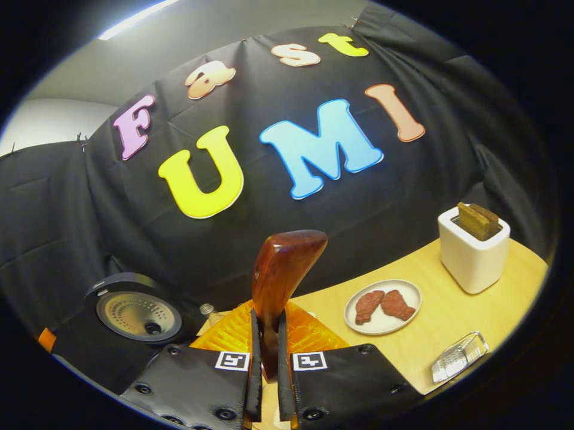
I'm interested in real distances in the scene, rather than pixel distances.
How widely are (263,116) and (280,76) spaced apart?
0.788 feet

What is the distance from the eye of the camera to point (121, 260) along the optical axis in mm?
661

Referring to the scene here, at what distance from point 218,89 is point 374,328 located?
3.458 feet

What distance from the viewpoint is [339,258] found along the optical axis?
70.3 centimetres

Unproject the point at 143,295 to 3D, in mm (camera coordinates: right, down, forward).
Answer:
(-263, 172, 254)

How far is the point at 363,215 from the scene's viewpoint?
67.0 cm

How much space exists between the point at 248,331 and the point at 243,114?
742 millimetres

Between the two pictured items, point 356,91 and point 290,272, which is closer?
point 290,272

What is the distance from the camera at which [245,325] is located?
92 millimetres

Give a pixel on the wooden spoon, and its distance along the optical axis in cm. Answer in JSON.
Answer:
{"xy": [281, 275], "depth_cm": 8.8}

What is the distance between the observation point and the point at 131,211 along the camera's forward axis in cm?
63.7

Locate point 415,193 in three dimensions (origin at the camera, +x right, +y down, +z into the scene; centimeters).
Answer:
(51.2, -9.9, 64.0)

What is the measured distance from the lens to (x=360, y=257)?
27.48 inches

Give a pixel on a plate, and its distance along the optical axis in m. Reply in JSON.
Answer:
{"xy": [382, 307], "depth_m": 0.406}

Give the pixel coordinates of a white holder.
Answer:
(472, 250)

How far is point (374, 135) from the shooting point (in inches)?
24.12

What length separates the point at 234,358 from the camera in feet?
0.187

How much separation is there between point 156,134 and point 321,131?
66.9 centimetres

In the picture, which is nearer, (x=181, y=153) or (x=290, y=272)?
(x=290, y=272)

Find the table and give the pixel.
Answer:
[458, 322]
